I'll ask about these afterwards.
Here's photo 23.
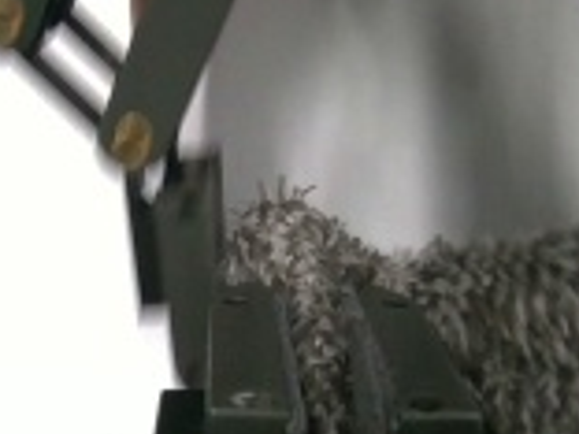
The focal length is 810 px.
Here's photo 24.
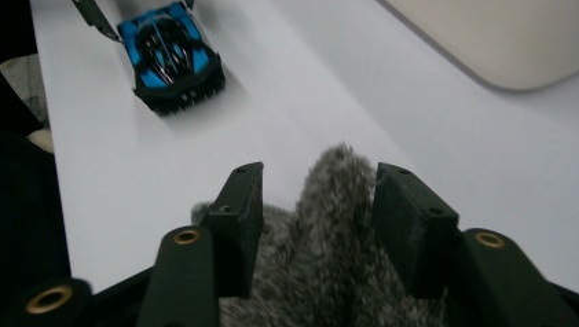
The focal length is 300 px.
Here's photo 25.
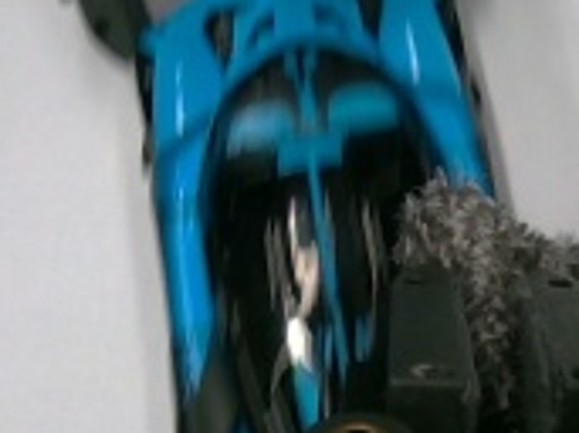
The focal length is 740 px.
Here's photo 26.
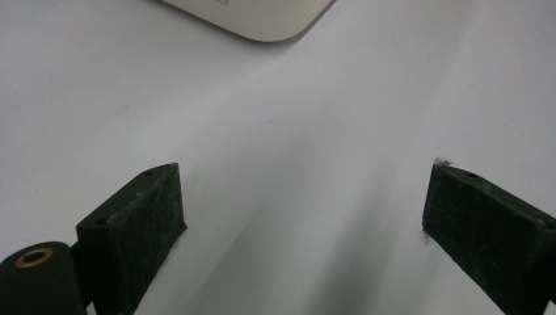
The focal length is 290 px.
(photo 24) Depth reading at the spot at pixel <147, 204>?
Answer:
20.2 centimeters
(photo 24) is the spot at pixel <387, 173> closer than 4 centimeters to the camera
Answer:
no
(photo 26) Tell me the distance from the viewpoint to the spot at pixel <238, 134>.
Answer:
15.4 centimeters
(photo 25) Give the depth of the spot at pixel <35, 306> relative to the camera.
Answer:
16.9 centimeters
